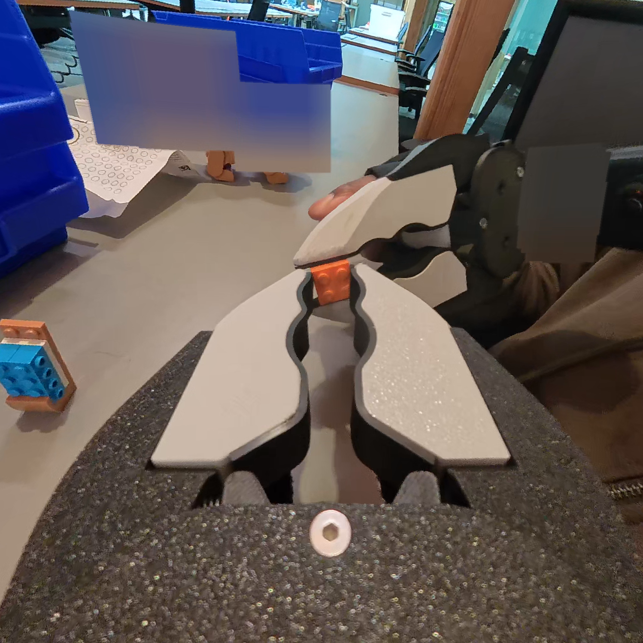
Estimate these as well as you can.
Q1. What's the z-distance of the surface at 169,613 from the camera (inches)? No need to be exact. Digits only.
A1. 2

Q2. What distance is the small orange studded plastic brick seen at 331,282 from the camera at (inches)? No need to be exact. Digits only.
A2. 5

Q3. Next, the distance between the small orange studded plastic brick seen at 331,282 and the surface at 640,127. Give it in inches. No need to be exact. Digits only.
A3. 28

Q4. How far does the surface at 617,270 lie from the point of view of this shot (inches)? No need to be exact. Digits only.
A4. 9

